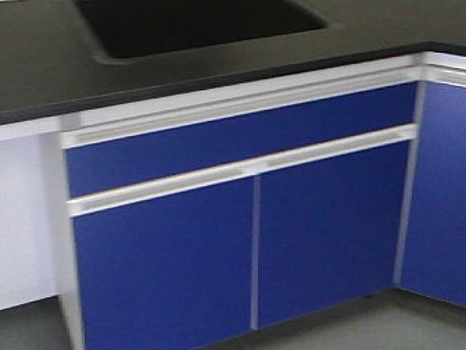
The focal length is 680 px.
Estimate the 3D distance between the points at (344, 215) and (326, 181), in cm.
12.7
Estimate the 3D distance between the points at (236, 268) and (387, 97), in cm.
50.3
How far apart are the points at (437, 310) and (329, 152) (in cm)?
63.7
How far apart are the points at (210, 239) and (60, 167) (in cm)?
37.8
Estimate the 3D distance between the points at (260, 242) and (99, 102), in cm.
53.4
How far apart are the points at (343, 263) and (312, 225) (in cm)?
17.5
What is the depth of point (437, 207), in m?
1.606
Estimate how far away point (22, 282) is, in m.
1.752
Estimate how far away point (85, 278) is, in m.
1.369
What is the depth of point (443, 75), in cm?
146.3
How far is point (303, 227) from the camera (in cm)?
154.2
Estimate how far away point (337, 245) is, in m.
1.616
